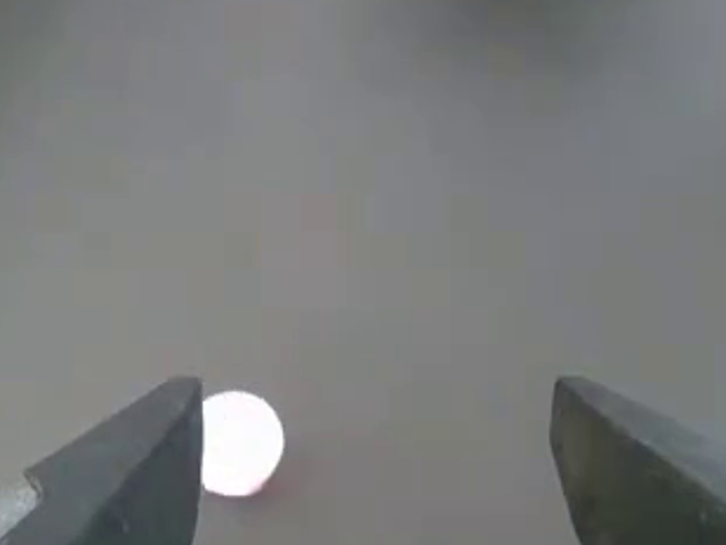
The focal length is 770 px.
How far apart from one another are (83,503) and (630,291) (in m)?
0.27

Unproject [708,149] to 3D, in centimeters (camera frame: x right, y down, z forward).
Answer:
(14.4, -5.1, 33.1)

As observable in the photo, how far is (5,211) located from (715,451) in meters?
0.27

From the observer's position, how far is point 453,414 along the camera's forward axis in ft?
0.92

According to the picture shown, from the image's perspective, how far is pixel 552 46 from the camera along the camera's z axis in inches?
13.41

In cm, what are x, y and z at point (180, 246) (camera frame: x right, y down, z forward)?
(-7.0, -1.0, 28.9)

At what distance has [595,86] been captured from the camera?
1.102ft

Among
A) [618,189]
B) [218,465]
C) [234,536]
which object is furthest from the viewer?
[618,189]

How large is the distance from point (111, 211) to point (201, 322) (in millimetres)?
58

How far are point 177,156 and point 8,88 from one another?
0.08m

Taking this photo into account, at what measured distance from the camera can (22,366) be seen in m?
0.27

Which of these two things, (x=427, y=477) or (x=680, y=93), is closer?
(x=427, y=477)

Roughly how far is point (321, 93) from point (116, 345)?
0.437 ft

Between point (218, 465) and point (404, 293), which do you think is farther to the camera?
point (404, 293)

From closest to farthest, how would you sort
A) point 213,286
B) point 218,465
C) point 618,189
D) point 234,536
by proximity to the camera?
1. point 218,465
2. point 234,536
3. point 213,286
4. point 618,189

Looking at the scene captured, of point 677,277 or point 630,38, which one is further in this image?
point 630,38

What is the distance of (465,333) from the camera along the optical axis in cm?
29.1

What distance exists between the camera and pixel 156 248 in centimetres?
28.8

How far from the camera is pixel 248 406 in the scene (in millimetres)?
212

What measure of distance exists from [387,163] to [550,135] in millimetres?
70

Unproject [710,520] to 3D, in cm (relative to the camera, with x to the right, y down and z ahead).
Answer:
(3.2, 2.3, 7.2)

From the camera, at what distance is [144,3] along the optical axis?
32.5 centimetres

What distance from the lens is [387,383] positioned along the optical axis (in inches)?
11.05
